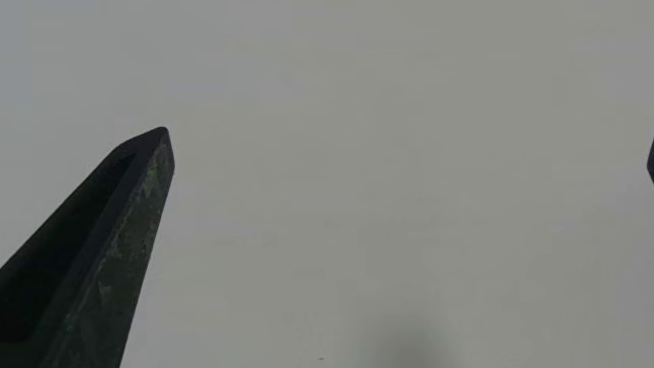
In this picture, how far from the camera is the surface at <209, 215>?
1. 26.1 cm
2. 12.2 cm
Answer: 1.
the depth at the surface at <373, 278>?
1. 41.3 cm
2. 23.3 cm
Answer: 2.
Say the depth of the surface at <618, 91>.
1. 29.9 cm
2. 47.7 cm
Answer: 1.
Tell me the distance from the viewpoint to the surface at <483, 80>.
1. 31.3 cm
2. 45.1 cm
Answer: 1.
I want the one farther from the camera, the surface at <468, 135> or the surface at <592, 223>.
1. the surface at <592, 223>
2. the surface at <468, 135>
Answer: 2.
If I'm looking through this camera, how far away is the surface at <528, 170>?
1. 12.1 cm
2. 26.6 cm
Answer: 2.
